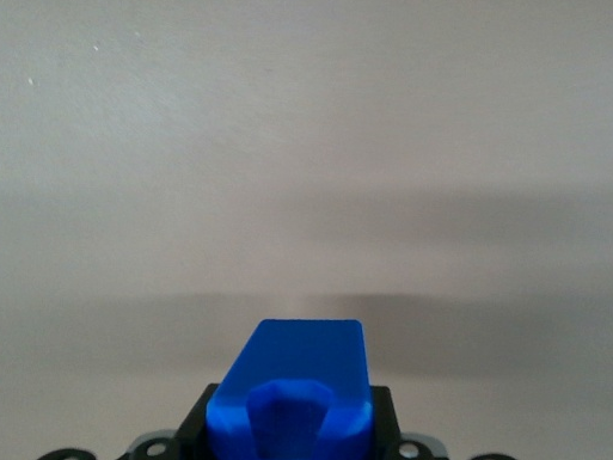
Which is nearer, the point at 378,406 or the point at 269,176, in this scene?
the point at 378,406

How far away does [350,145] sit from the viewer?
0.26 meters

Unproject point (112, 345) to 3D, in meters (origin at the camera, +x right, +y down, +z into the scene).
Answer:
(-0.121, 0.073, 0.294)

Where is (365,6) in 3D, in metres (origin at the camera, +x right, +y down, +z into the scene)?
(0.032, -0.122, 0.251)

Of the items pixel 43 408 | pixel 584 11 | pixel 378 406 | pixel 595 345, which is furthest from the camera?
pixel 43 408

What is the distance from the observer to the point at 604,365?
0.899 feet

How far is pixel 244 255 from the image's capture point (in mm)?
278

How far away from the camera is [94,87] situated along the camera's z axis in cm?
26.8

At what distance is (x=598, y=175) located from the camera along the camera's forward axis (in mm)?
256

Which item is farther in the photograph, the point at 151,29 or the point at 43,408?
the point at 43,408

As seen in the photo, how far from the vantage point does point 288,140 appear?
26.5cm

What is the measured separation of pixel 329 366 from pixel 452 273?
5.57 inches

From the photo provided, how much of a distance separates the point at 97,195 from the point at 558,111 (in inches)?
10.65

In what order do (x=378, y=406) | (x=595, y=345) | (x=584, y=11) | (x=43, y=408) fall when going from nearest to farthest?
(x=378, y=406) < (x=584, y=11) < (x=595, y=345) < (x=43, y=408)

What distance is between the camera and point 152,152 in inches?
10.71

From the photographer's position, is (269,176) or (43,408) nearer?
(269,176)

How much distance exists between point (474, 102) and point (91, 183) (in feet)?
0.74

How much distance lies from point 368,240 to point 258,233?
6.5cm

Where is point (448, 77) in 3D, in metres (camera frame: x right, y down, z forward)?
(0.079, -0.085, 0.253)

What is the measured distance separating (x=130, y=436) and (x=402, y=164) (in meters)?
0.25

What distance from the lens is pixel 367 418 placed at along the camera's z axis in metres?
0.13

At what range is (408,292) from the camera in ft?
0.90

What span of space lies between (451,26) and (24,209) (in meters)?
0.27
